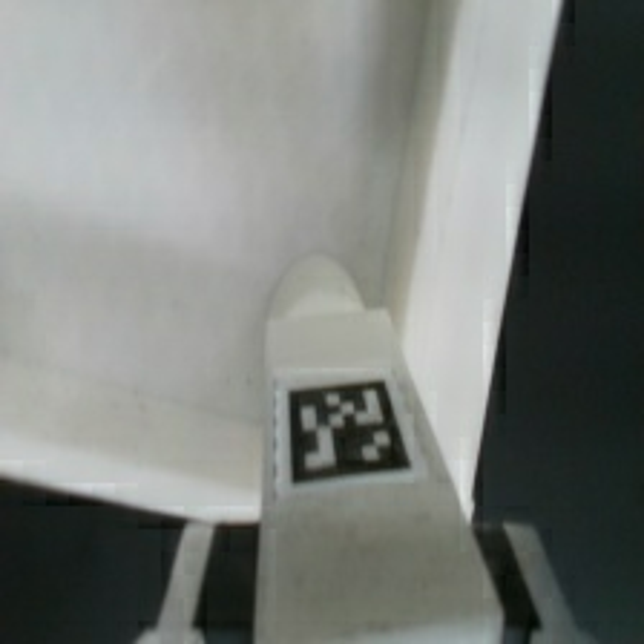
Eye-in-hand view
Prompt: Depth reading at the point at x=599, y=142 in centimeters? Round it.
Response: 15 cm.

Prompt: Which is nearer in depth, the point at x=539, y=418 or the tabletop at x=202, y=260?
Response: The tabletop at x=202, y=260 is closer to the camera.

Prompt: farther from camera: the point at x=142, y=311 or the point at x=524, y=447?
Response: The point at x=524, y=447.

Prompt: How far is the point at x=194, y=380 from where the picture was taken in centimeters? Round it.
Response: Looks like 14 cm.

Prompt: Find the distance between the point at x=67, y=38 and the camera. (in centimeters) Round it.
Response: Depth: 12 cm.

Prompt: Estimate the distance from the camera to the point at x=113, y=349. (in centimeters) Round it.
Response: Maybe 14 cm.

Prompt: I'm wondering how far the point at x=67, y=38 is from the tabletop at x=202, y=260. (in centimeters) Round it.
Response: My estimate is 5 cm.

